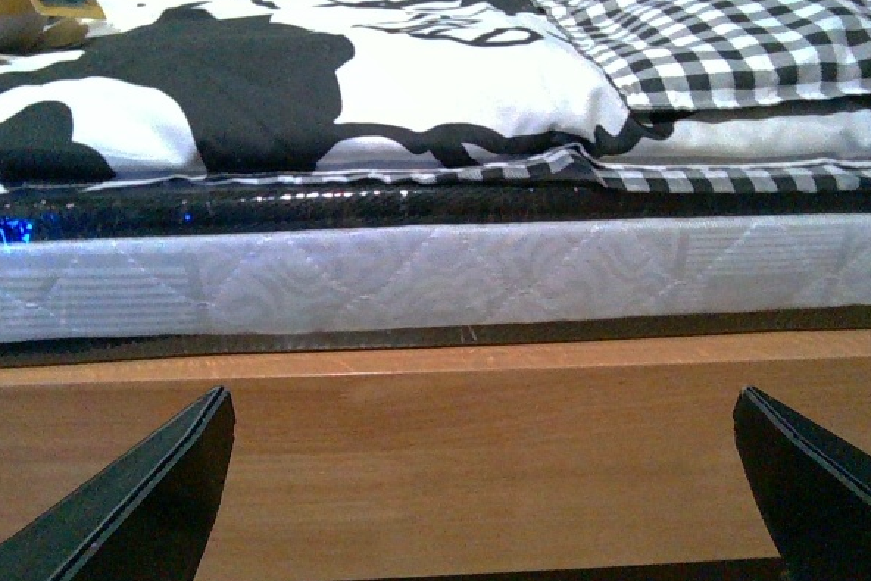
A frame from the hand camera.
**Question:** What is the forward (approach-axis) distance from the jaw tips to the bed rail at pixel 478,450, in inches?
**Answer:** 5.9 in along the approach axis.

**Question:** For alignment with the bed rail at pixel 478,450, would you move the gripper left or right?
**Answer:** Right, no doubt.

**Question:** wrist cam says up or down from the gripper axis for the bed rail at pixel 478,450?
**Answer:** Down, in its own frame.

